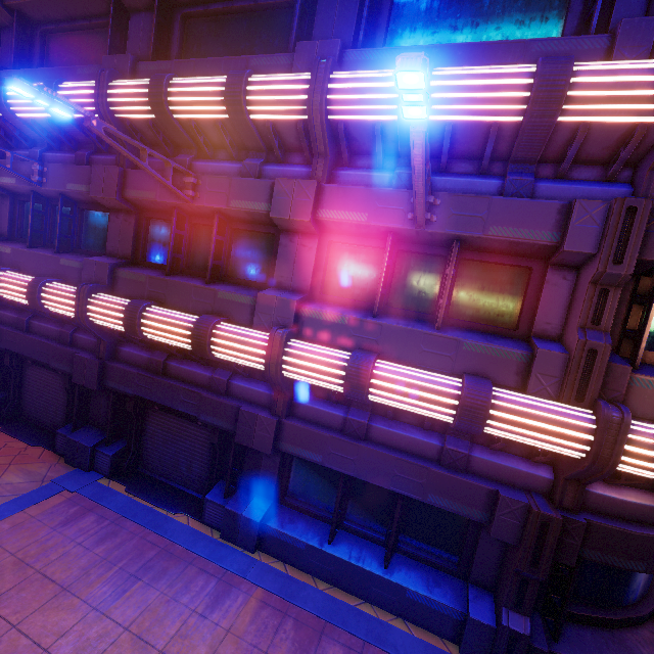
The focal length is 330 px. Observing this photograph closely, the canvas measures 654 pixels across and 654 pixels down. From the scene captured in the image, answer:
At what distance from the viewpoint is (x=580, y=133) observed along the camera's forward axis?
4.65 meters

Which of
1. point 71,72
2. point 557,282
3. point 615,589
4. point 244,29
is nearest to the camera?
point 557,282

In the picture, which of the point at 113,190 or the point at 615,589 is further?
the point at 113,190

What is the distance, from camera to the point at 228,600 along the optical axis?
19.2ft

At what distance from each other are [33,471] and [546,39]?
539 inches

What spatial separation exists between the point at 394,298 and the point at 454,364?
5.71ft

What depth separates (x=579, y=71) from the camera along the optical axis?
173 inches

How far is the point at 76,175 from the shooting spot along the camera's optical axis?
8.25 m

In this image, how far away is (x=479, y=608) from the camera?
5691mm

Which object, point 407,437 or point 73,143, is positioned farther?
point 73,143

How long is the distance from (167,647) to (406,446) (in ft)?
16.0

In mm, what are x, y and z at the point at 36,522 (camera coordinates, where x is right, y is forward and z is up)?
(-5998, 6746, -4037)

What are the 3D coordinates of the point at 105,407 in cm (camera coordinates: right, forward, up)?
(-602, 889, -218)

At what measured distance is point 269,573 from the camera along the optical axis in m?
6.52

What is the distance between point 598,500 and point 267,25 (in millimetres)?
11118

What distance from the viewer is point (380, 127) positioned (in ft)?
18.1

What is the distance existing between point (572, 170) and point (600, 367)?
3170 mm

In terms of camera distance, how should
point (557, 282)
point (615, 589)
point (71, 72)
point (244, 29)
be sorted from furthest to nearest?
point (71, 72) > point (244, 29) > point (615, 589) > point (557, 282)

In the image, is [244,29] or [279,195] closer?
[279,195]

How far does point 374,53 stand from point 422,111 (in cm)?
386

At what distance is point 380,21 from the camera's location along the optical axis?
20.4ft

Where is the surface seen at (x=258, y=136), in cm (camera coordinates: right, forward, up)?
(-139, 659, 384)

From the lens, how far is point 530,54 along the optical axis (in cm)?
501
